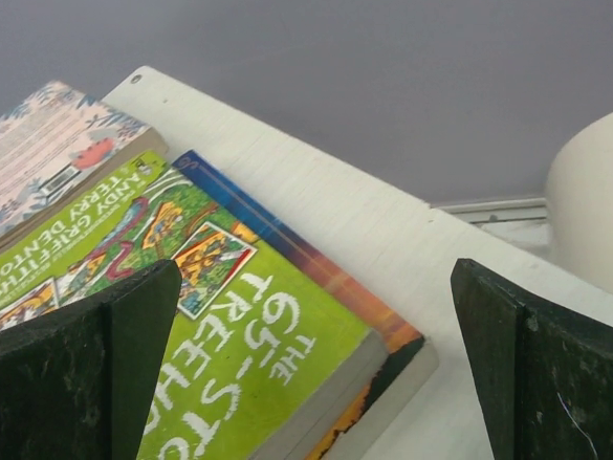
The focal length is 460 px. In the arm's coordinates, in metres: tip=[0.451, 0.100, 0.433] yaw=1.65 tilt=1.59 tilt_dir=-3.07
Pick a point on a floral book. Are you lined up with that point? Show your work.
Floral book: at (409, 368)
Going straight down, the gripper lands at: (337, 299)
Gap right in the picture ≈ 0.018 m
Gap up in the picture ≈ -0.017 m
Picture right, in the arm's axes = (cos(yaw), sin(yaw)) = (cos(1.65), sin(1.65)) = (-0.079, 0.997)
Picture up, in the arm's axes = (-sin(yaw), cos(yaw)) = (-0.997, -0.079)
Move = gap right · picture right + gap up · picture up = 0.018 · (-0.079, 0.997) + (-0.017) · (-0.997, -0.079) = (0.016, 0.019) m
New position = tip + move = (0.451, 0.100) + (0.016, 0.019) = (0.467, 0.119) m
Distance to move = √(0.016² + 0.019²) = 0.025 m
Lined up (within 0.02 m)? 0.025 ≥ 0.02, so no
